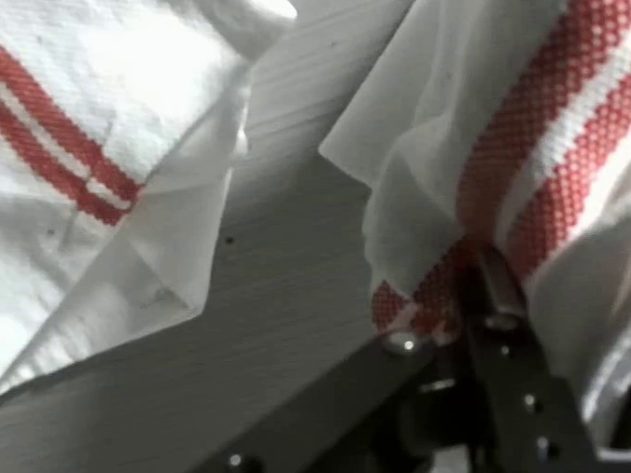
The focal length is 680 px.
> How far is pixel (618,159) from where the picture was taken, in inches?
4.5 in.
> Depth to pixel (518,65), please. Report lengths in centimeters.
11.8 cm.
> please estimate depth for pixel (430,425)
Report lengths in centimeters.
11.9 cm.
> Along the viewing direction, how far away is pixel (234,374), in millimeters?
286 mm.
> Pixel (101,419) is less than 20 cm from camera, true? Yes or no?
No.
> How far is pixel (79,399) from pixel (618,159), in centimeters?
25.2 cm.
